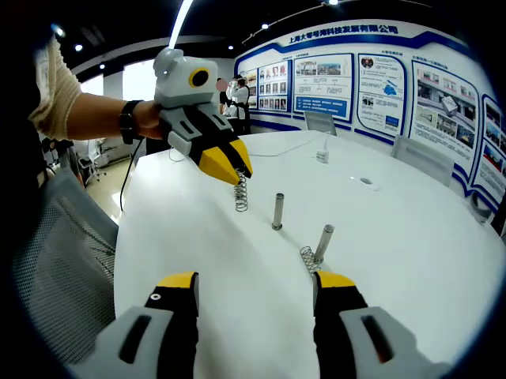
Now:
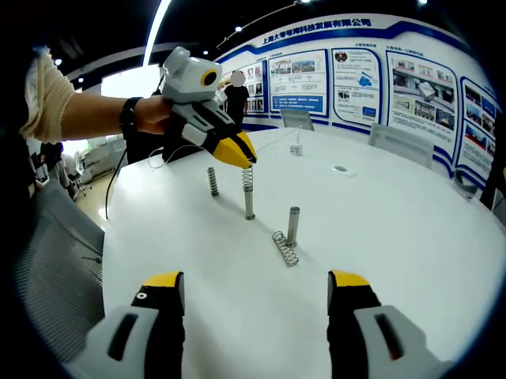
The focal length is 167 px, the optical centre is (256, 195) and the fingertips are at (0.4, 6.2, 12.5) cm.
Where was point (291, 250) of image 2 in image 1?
[317, 266]
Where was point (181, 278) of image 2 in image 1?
[196, 278]
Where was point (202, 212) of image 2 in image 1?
[223, 214]
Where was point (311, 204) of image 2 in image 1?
[338, 217]
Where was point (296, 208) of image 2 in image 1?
[330, 227]
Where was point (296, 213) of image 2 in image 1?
[330, 232]
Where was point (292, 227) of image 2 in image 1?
[323, 244]
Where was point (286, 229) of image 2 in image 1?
[315, 245]
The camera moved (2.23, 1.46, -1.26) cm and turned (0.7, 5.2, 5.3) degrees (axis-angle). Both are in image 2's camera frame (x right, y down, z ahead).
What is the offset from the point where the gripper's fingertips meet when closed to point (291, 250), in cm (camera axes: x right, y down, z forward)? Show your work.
In image 1: (317, 266)
Lens distortion: too large to triangulate
Estimated depth ≈ 19.3 cm
Right of the camera ≈ 4.3 cm
Down from the camera ≈ 6.8 cm
Offset = (right, down, depth) - fingertips = (4.3, 6.8, 19.3) - (0.4, 6.2, 12.5) = (3.9, 0.6, 6.8) cm
Between the fingers? no
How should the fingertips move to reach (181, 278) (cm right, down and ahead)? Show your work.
In image 1: (196, 278)
Lens distortion: too large to triangulate
Estimated depth ≈ 13.3 cm
Right of the camera ≈ -7.1 cm
Down from the camera ≈ 7.9 cm
Offset = (right, down, depth) - fingertips = (-7.1, 7.9, 13.3) - (0.4, 6.2, 12.5) = (-7.5, 1.7, 0.8) cm
Between the fingers? no
